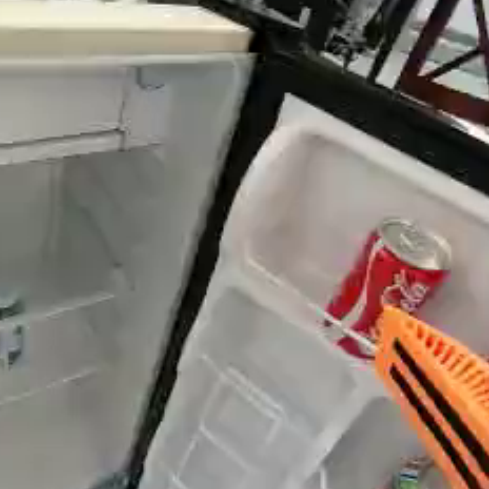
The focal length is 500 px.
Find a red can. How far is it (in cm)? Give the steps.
Pixel: (401, 264)
Opposite edges: (362, 334), (424, 228)
Span in pixels = sqrt((424 - 362)**2 + (334 - 228)**2) = 123 px
Real span ~ 8.9 cm
Depth = focal length * real span / span in pixels = 500 * 8.9 / 123 = 36.2 cm
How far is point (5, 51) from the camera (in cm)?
32.0
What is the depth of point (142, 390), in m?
0.70
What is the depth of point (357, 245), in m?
0.42
